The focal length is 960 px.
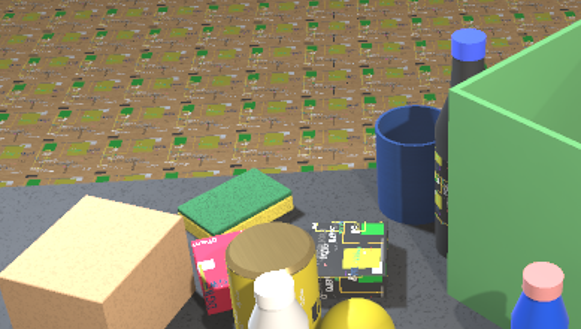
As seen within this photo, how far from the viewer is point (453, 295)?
0.89 m

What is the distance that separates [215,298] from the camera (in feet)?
2.94

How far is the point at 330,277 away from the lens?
894 millimetres

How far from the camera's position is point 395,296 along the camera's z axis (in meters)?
0.90

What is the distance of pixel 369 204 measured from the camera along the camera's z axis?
1.03 meters

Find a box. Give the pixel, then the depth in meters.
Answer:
(99, 286), 0.817 meters
